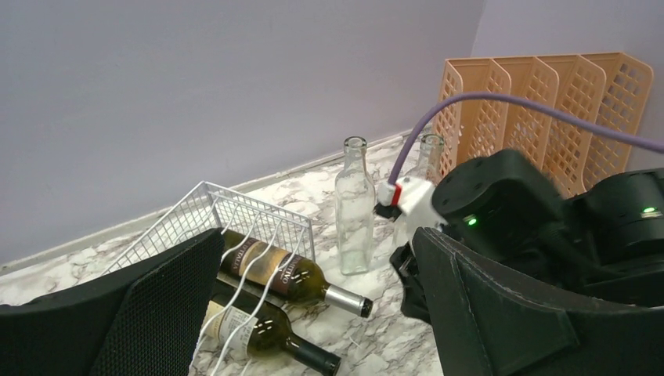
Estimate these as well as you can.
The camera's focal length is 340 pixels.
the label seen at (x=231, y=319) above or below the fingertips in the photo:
below
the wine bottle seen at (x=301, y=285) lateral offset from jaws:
left 4.2 cm
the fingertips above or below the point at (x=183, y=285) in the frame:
above
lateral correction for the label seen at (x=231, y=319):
left
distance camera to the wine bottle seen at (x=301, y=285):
50.8 cm
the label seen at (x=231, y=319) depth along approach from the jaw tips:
8.0 cm
